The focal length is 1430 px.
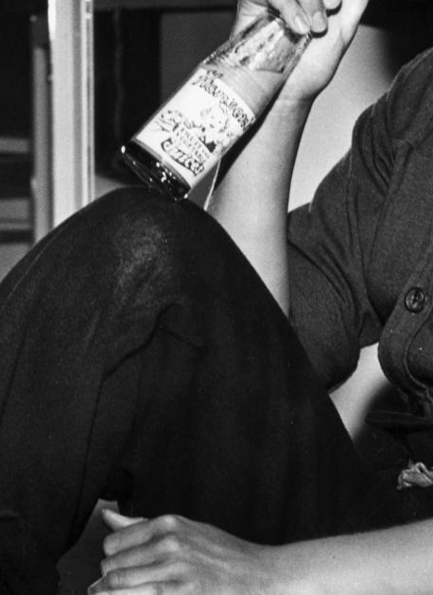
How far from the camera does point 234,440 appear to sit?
105 cm

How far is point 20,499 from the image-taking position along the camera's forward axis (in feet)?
3.22

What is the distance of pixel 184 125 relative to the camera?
38.9 inches

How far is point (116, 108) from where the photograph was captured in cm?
213

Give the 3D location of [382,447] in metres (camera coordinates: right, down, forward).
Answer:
(0.13, 0.12, 1.13)

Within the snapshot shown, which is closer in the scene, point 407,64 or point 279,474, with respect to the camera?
point 279,474

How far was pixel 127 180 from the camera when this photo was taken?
2143 millimetres

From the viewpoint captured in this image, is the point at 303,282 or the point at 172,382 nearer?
the point at 172,382

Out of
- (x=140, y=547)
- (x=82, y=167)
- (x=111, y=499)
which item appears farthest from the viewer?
(x=82, y=167)

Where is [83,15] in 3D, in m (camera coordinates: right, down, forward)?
(-0.20, -0.42, 2.15)

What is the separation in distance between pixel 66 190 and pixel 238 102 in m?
0.97

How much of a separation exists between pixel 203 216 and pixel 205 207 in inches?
6.4

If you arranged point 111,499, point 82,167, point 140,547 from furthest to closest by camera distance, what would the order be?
point 82,167, point 111,499, point 140,547

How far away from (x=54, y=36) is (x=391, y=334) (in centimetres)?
119

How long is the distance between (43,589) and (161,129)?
330 millimetres

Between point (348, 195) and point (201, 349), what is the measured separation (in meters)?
0.28

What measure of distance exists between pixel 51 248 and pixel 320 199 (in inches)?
12.8

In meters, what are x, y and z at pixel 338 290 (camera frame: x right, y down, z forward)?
(0.11, -0.01, 1.23)

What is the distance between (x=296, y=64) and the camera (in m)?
1.15

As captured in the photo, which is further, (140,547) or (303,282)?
(303,282)

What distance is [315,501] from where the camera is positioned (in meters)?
1.08

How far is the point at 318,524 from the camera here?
109 centimetres

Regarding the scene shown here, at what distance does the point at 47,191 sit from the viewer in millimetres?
1924
